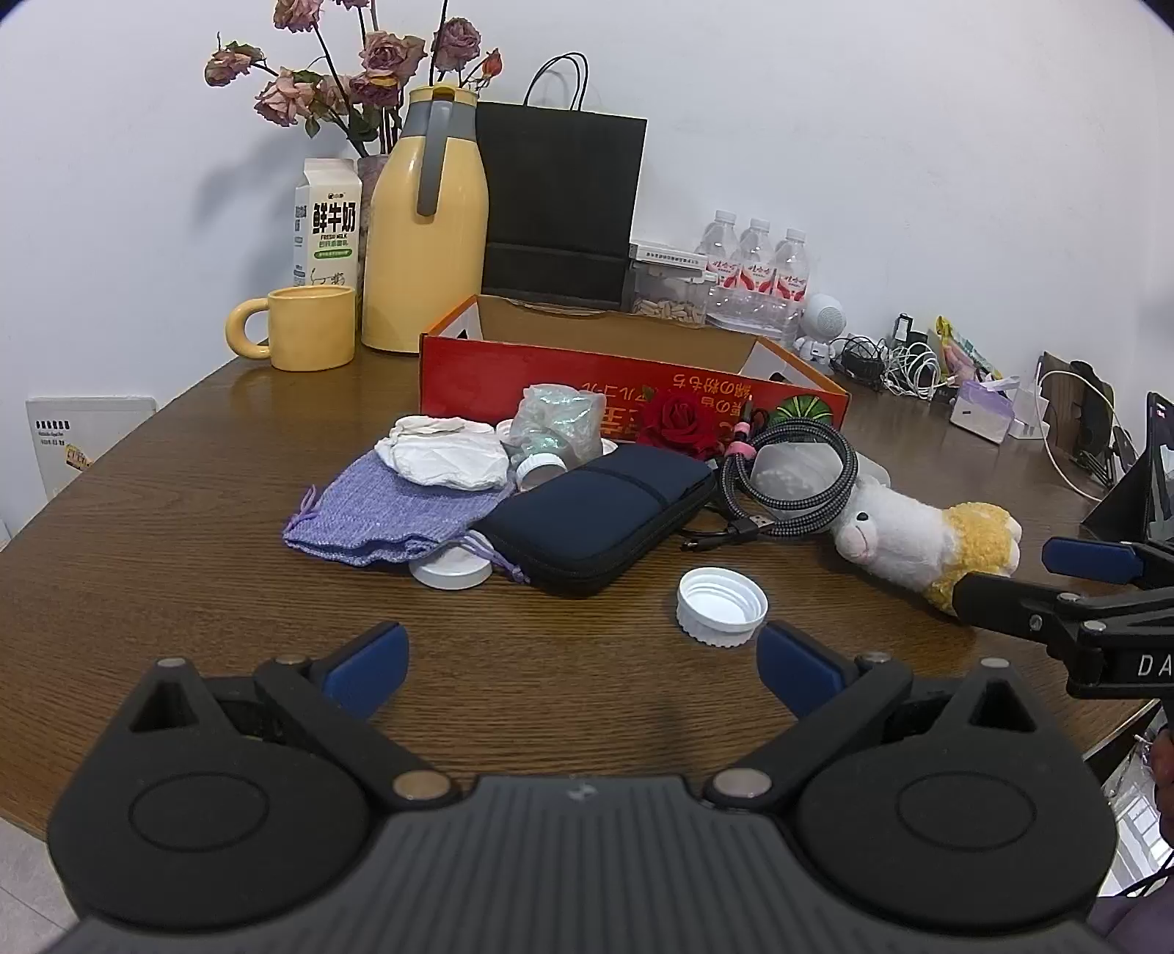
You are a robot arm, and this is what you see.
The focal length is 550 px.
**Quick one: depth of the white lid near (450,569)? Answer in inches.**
9.3in, roughly.

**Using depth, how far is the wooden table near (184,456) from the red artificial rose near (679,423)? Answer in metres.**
It comes to 0.345m.

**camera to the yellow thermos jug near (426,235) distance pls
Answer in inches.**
That's 20.3in.

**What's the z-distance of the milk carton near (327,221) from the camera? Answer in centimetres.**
That's 56.3cm.

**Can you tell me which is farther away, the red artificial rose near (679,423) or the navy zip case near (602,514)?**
The red artificial rose is further away.

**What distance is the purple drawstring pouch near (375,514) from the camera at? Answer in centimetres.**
It's about 26.0cm away.

